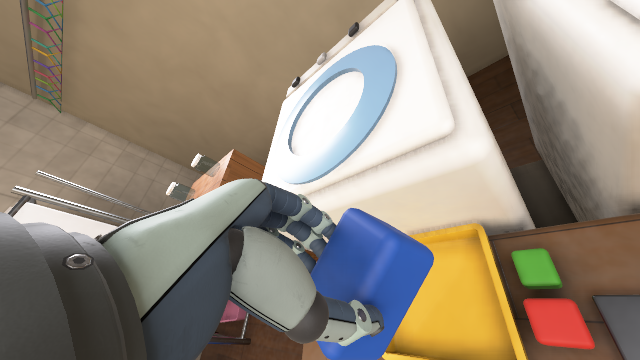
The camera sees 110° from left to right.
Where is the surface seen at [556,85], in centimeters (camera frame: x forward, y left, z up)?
(43.2, -45.1, 18.0)

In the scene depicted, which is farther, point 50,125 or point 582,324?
point 50,125

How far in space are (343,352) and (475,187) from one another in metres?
0.345

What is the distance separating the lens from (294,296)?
0.254ft

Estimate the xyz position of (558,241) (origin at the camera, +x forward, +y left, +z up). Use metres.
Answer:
(0.402, -0.423, -0.109)

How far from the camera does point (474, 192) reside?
1.223 feet

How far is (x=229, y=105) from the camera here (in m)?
2.094

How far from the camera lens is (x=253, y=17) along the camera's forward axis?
57.80 inches

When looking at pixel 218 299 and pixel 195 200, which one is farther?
pixel 195 200

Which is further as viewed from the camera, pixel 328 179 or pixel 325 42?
pixel 325 42

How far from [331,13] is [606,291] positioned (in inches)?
64.96

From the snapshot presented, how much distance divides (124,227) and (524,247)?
1.922 feet

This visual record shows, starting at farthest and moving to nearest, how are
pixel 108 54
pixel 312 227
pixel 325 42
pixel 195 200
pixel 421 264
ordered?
pixel 108 54 → pixel 325 42 → pixel 312 227 → pixel 421 264 → pixel 195 200

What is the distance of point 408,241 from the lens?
0.418 ft

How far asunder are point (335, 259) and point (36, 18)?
8.992 feet

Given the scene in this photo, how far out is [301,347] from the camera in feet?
5.357

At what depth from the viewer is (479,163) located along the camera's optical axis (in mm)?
315

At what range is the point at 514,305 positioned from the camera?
1.328 feet

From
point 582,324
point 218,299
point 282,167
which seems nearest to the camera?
point 218,299

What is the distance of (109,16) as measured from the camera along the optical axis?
1540mm

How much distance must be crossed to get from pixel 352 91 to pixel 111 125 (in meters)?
3.067

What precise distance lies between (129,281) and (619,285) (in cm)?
58.1

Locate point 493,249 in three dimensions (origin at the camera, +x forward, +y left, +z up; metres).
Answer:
(0.462, -0.353, -0.141)
